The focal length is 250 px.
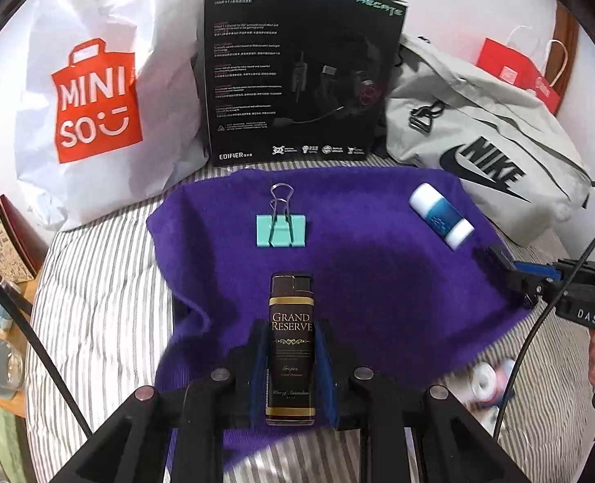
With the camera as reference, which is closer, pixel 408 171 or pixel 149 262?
pixel 149 262

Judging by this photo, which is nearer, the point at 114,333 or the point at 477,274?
the point at 114,333

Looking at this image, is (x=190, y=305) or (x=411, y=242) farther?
(x=411, y=242)

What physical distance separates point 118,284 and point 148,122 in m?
0.145

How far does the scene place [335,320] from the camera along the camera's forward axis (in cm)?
18.0

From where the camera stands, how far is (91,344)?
14.3cm

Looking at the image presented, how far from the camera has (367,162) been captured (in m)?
0.338

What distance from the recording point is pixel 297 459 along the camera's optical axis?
117mm

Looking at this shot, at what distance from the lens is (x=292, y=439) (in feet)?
0.412

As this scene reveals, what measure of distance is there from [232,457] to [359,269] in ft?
0.581

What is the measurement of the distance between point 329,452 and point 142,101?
291mm

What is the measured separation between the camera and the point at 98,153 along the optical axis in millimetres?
154

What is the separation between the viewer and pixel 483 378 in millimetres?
131

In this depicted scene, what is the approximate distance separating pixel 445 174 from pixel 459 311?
0.178 metres

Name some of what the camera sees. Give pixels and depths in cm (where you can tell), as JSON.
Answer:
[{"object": "striped bedding", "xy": [98, 306], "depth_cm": 16.5}, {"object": "blue-and-white bottle", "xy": [441, 216], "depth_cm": 23.4}, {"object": "purple towel", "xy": [376, 306], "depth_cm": 19.1}, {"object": "teal binder clip", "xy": [281, 232], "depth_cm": 21.2}, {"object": "black lighter", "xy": [292, 338], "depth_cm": 11.2}, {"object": "MINISO bag", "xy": [86, 102]}]

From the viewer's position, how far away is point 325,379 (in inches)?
3.17

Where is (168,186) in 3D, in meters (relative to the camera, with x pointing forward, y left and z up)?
(0.243, 0.140, 0.062)

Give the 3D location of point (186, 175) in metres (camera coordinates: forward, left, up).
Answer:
(0.260, 0.126, 0.078)
